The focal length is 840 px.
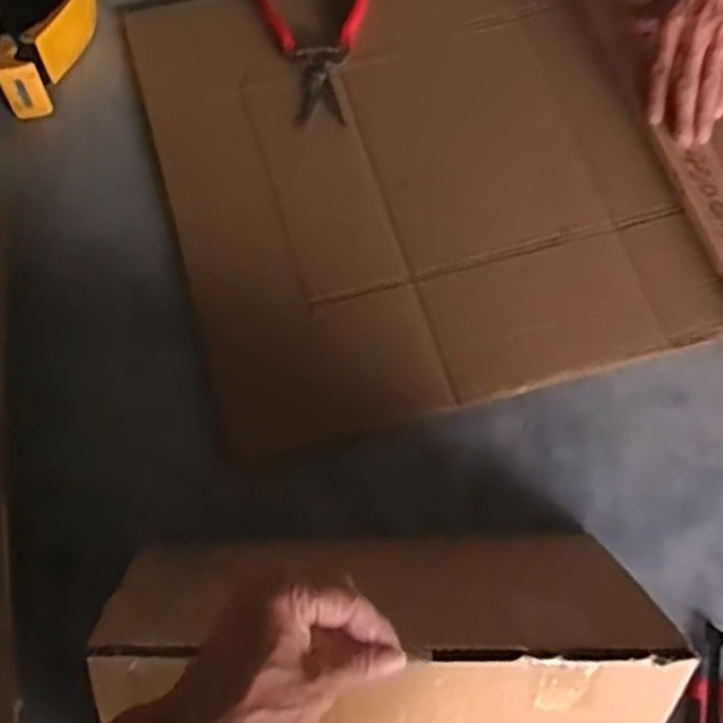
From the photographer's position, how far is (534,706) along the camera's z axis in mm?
521

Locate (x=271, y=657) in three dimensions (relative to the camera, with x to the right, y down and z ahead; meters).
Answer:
(-0.043, 0.142, 0.394)

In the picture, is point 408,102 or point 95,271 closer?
point 95,271

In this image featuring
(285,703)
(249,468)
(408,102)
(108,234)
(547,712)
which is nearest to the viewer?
(285,703)

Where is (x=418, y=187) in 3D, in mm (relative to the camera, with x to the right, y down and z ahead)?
(52, -162, 804)

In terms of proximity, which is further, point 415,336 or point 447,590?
point 415,336

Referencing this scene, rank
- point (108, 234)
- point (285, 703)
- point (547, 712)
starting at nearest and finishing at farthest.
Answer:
point (285, 703)
point (547, 712)
point (108, 234)

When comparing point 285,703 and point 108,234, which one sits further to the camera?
point 108,234

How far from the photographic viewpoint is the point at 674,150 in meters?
0.814

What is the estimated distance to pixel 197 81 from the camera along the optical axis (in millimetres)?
836

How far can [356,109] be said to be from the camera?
82.9 centimetres

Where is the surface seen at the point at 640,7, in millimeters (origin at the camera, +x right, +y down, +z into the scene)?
(272, -346, 871)

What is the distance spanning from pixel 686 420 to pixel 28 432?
549 mm

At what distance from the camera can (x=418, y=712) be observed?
0.535 metres

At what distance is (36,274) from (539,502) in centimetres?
47.5

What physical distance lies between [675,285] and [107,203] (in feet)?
1.703

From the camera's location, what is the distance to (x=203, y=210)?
0.786m

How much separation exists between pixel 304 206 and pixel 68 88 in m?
0.272

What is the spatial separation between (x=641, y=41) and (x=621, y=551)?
0.501 m

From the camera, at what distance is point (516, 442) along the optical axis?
713mm

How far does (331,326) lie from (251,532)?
19.2 centimetres

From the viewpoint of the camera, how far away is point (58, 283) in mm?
728

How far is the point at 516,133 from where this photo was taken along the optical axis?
836mm
